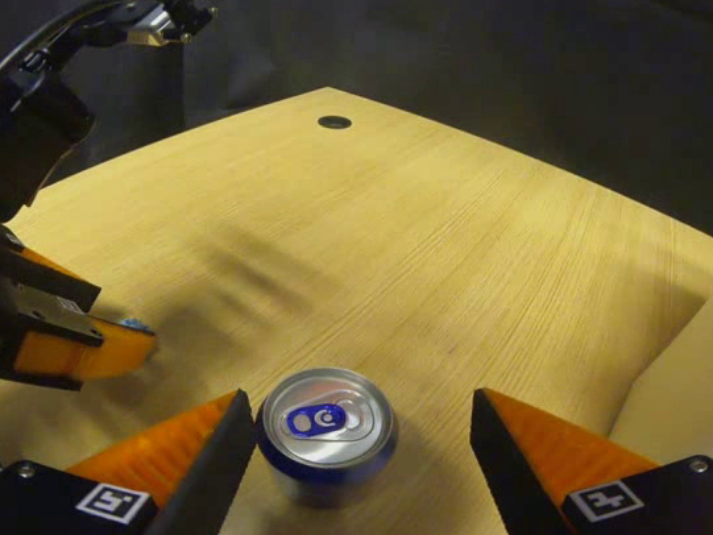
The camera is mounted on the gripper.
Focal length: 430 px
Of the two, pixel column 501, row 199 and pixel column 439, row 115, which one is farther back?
Pixel column 439, row 115
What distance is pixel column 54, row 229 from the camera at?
~370 mm
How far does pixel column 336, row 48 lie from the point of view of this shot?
~661 mm
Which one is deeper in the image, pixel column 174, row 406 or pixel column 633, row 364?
Pixel column 633, row 364
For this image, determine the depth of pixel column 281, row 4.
~605 mm
